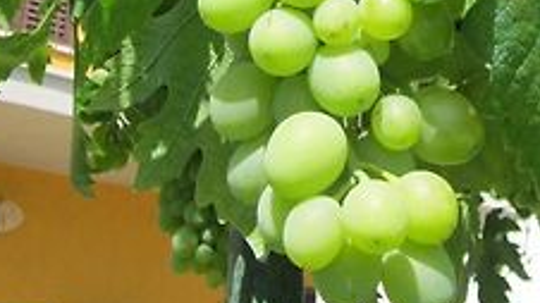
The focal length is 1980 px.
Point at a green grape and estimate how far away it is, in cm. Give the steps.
Pixel: (304, 153)
Edge pixels: (278, 194), (330, 118)
Size in the image = sqrt((330 - 278)^2 + (194 - 118)^2) = 92 px
True size: about 2.4 cm
Depth = focal length * true size / size in the image = 1980 * 2.4 / 92 = 51.7 cm
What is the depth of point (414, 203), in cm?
50.6
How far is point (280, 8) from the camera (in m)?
0.536
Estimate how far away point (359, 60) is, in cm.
52.1
